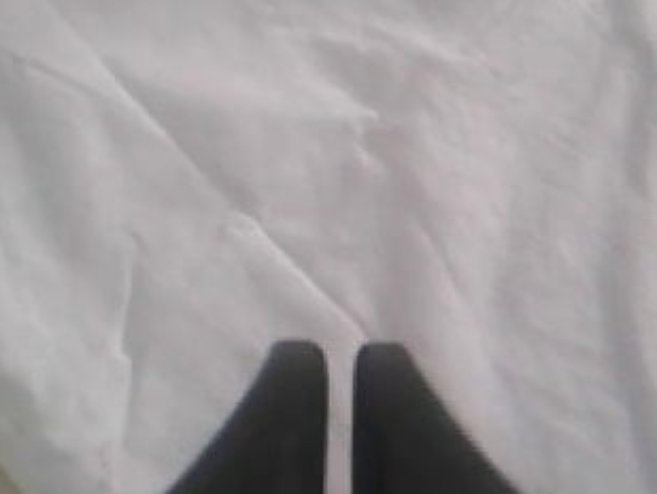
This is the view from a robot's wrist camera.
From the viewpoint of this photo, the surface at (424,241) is 14.4 in away.
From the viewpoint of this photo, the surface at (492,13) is 15.8 in away.
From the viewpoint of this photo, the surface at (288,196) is 14.2 in away.
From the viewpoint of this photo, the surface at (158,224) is 13.7 in away.
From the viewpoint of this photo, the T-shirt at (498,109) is 15.3 in away.
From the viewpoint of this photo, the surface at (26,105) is 13.6 in away.
